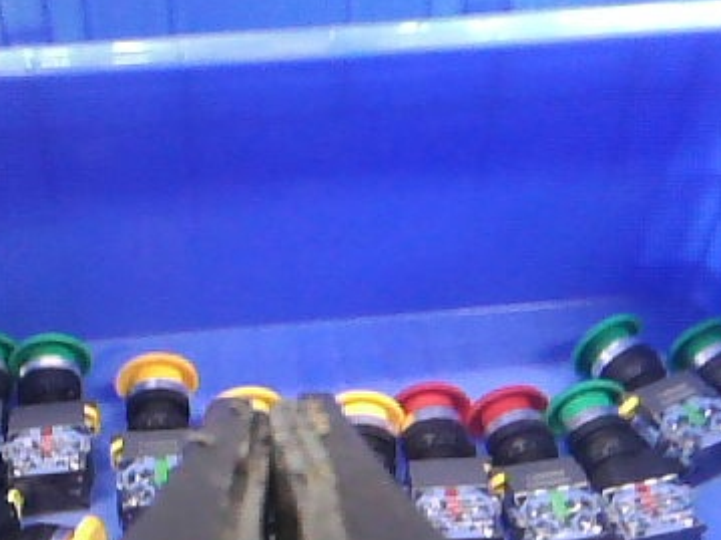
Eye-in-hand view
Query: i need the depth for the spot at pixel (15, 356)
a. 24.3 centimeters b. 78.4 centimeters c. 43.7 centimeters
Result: c. 43.7 centimeters
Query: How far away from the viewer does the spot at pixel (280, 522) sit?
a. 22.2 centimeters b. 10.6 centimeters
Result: b. 10.6 centimeters
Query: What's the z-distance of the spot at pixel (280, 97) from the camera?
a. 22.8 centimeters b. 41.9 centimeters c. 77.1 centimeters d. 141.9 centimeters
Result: b. 41.9 centimeters
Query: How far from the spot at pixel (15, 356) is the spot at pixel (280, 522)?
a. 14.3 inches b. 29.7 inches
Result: a. 14.3 inches
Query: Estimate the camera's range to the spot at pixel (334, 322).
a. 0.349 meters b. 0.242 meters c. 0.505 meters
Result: c. 0.505 meters
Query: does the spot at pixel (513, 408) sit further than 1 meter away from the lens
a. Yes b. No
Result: b. No
